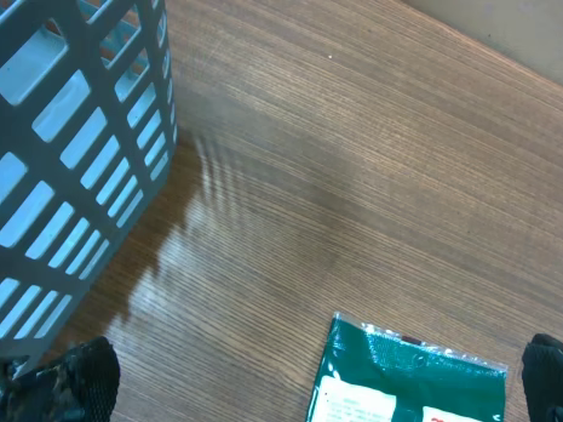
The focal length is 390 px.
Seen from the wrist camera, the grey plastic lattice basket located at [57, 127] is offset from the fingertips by 3.9 in to the left.
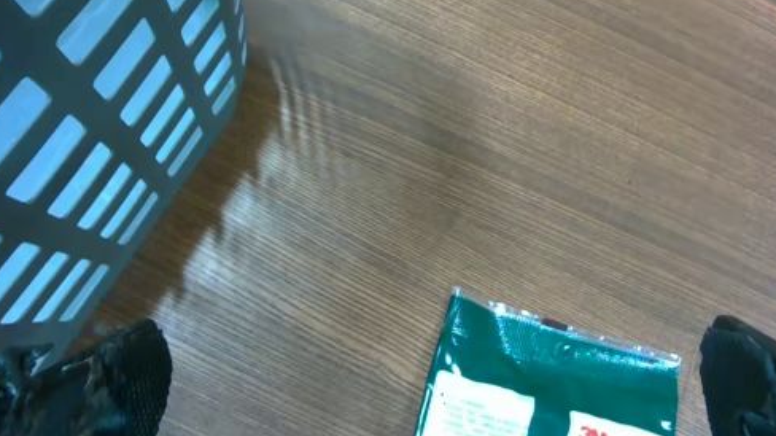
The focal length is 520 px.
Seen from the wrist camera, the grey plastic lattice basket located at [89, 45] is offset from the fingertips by 3.9 in to the left.
